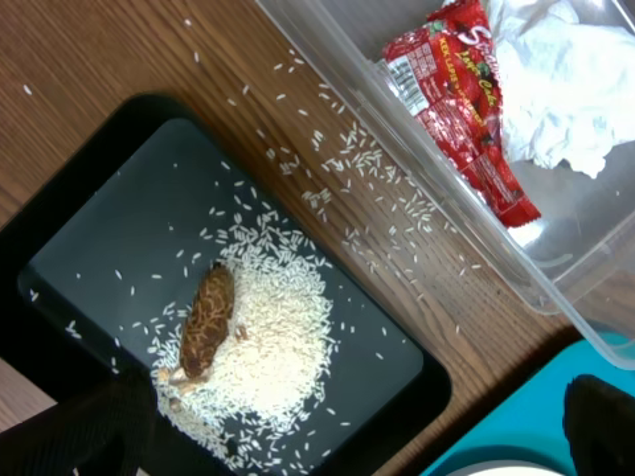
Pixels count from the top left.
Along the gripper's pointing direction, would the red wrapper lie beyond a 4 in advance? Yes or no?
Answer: yes
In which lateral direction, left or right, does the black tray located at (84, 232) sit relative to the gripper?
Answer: It's left for the black tray.
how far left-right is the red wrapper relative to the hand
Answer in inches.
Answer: Should be 1.8 in right.
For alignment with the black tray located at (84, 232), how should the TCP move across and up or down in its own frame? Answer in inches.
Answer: Shift 7.3 in left and 1.9 in down.
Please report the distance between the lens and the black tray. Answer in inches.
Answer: Looks like 11.1 in.
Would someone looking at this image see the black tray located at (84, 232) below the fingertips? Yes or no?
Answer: No.
